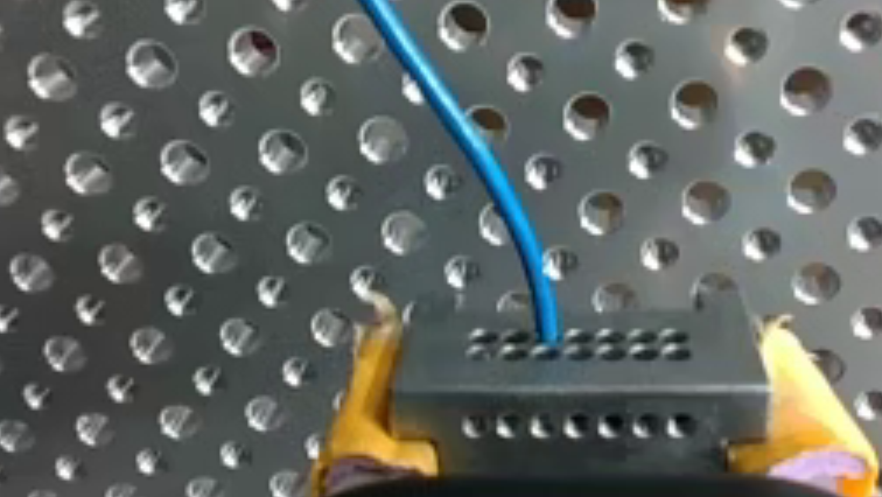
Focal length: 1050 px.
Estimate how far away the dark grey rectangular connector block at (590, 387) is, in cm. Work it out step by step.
Physical span ≈ 4.3 cm
Edges: (392, 394), (763, 381)
Span in pixels = sqrt((763 - 392)^2 + (394 - 381)^2) = 371 px
Depth = focal length * physical span / span in pixels = 1050 * 4.3 / 371 = 12.2 cm
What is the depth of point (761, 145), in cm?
20.1
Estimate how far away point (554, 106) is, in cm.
19.7
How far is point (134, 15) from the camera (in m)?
0.20
